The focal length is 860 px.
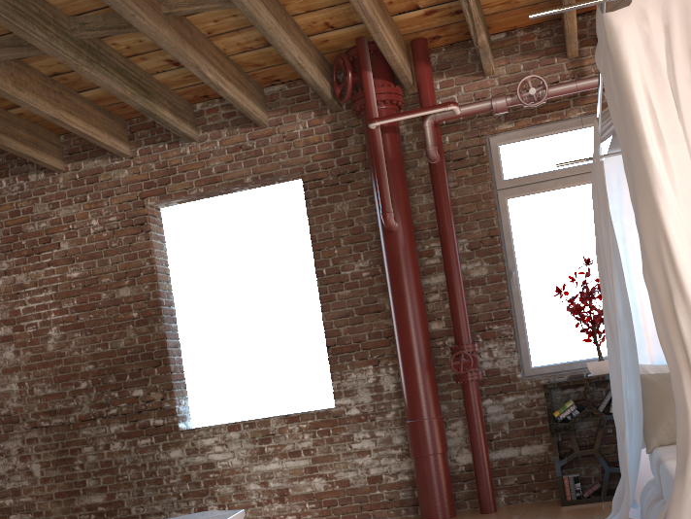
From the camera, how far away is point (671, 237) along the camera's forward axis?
249 centimetres

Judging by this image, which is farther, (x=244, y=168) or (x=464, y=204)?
(x=244, y=168)

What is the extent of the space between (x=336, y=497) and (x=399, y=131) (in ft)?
8.95

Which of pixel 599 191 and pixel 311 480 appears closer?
pixel 599 191

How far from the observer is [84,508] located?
6.89 m

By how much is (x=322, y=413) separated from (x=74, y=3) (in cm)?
317

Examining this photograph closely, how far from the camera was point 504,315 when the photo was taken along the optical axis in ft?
20.1

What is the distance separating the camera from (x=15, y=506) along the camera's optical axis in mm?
7069

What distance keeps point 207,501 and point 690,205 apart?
4999 millimetres

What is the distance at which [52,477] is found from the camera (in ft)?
23.0

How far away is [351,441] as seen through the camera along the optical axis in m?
6.34

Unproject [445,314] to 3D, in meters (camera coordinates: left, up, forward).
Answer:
(-0.74, -0.40, 6.24)

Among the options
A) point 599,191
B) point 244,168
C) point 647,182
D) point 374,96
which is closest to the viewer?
point 647,182

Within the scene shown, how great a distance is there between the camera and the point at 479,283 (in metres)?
6.19

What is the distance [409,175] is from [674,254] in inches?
158

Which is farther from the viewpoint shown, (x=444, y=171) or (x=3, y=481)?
(x=3, y=481)

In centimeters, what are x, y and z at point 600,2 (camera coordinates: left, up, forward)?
(-77, 78, 266)

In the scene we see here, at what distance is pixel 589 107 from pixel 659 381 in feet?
7.96

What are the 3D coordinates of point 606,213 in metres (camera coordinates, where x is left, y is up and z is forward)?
(-1.23, 0.22, 4.03)

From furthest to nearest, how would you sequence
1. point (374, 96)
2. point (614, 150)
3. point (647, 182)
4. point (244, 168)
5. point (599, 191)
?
point (244, 168) → point (374, 96) → point (614, 150) → point (599, 191) → point (647, 182)

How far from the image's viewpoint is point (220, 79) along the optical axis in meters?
5.98

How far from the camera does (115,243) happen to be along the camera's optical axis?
7042 millimetres

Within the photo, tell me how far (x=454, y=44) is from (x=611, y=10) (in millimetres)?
3566
